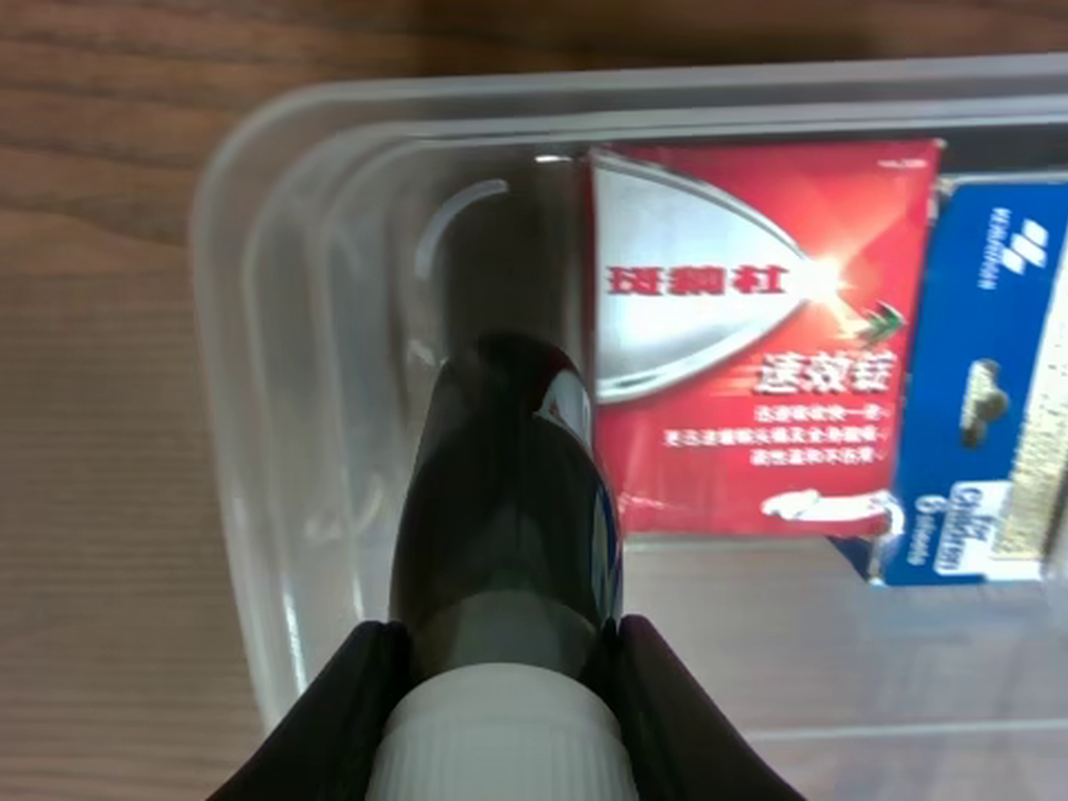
Measured side to side, is the red box at (757,245) larger than 30 mm? Reply YES or NO. YES
